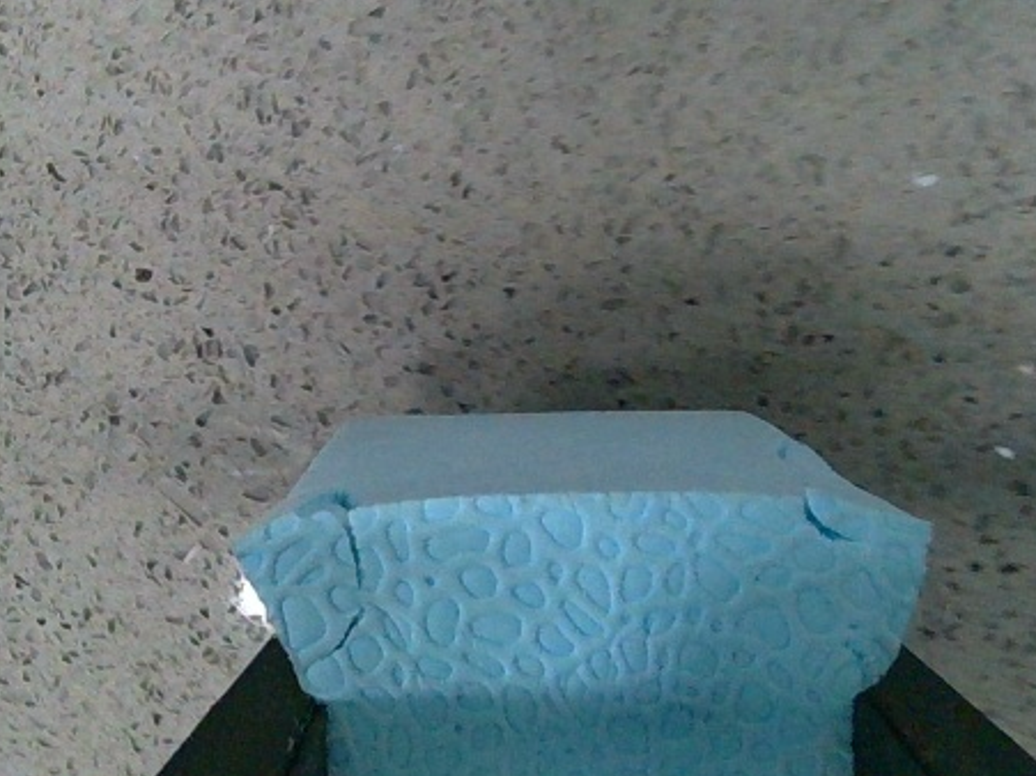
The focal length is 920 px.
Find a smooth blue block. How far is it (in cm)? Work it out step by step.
Position in the image: (591, 639)
Endpoints: (295, 664), (887, 664)
Apparent size = 887 - 295 = 592 px
Physical size ≈ 5.0 cm
Depth = focal length · physical size / apparent size = 920 · 5.0 / 592 = 7.8 cm
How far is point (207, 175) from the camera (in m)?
0.155
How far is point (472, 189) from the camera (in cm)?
15.0
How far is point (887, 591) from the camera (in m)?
0.077
